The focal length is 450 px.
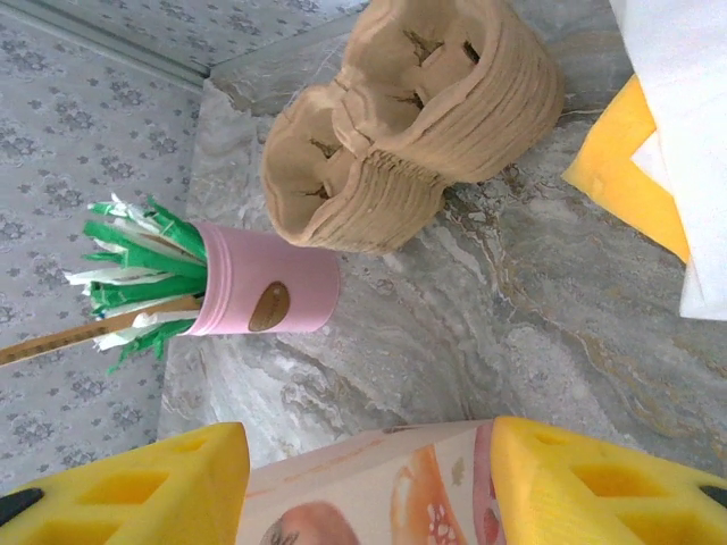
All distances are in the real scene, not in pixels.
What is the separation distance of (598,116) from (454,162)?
0.119 metres

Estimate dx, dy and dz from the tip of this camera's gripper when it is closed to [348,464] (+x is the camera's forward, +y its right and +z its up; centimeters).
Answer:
(16.1, -1.1, -7.5)

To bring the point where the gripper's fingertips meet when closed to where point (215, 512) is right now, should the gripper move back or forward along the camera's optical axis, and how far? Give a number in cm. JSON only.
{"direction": "back", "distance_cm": 1.7}

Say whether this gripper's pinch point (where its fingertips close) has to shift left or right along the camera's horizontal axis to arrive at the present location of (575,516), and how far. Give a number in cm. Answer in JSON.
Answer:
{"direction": "right", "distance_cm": 2.7}

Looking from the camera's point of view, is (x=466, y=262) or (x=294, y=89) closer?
(x=466, y=262)

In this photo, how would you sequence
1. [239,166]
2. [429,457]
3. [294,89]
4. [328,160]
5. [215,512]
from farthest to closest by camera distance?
[239,166]
[294,89]
[328,160]
[429,457]
[215,512]

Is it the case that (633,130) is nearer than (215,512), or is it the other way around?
(215,512)

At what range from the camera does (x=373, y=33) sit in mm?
293

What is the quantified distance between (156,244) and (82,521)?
32.7 centimetres

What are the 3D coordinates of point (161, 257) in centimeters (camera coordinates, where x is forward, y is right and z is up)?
(35.4, -16.3, 1.3)

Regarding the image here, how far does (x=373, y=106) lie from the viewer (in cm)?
28.7

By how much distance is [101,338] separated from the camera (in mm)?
373

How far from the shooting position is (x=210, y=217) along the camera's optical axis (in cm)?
67.0

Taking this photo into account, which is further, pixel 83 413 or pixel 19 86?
pixel 83 413

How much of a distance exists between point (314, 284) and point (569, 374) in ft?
0.812

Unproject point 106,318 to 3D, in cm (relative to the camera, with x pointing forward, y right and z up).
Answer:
(35.9, -21.1, -3.7)

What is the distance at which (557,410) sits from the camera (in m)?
0.327

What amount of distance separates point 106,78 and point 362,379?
59.7 cm

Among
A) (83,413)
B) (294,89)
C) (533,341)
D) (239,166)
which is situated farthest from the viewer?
(83,413)

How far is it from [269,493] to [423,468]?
0.096 m

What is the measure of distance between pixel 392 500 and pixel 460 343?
6.76 inches

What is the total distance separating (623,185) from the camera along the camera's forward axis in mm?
246

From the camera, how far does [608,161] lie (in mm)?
249

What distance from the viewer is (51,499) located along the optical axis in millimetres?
62

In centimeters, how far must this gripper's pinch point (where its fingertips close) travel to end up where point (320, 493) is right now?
13.5

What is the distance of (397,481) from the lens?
245 millimetres

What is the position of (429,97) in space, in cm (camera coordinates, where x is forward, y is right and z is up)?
(30.4, 4.5, 12.1)
